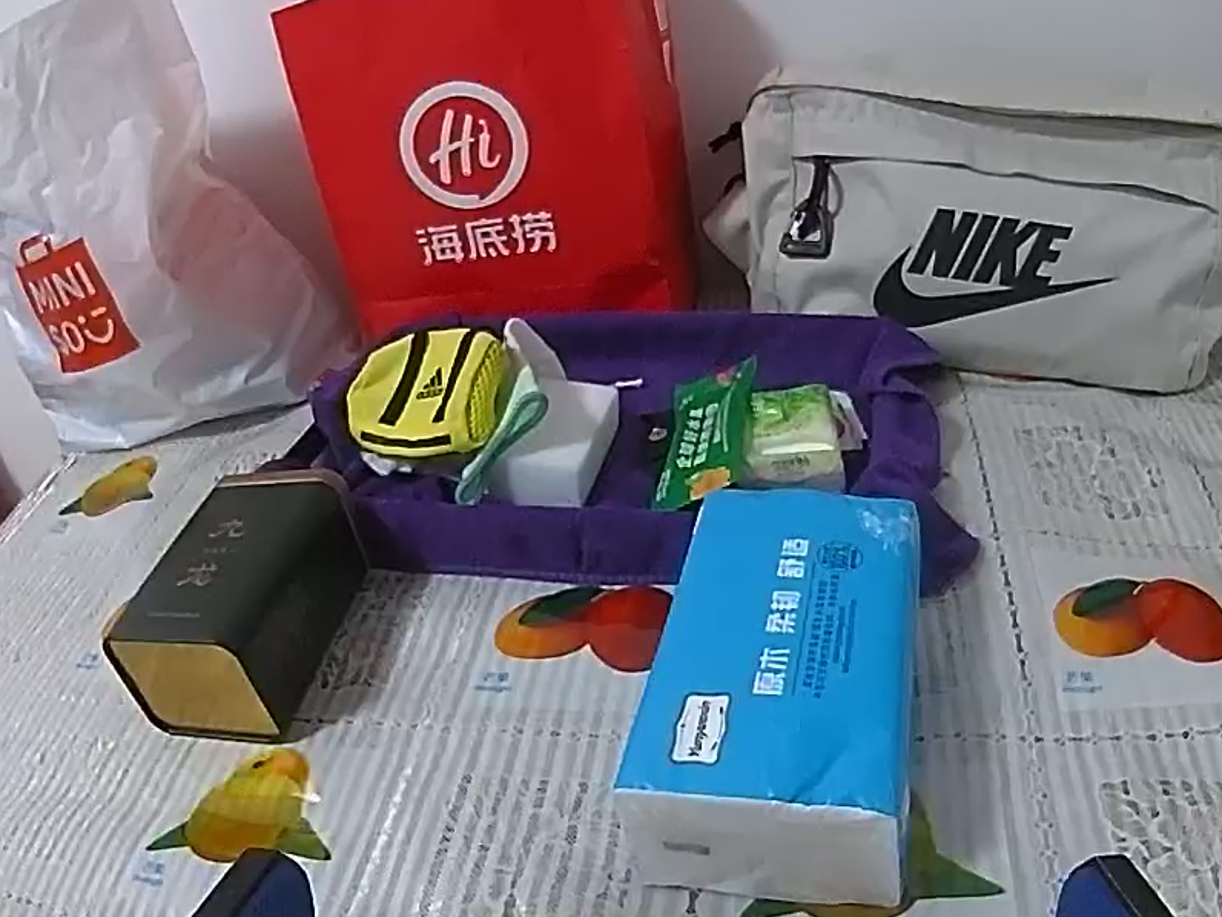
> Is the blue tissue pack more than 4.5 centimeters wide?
Yes
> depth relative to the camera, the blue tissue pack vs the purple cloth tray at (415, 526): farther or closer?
Closer
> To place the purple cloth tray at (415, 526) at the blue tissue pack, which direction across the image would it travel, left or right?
Right
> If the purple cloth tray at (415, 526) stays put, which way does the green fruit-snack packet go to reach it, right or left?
Left
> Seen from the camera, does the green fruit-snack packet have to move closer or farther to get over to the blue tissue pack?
Closer
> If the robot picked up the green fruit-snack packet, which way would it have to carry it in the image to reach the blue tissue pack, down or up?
Down
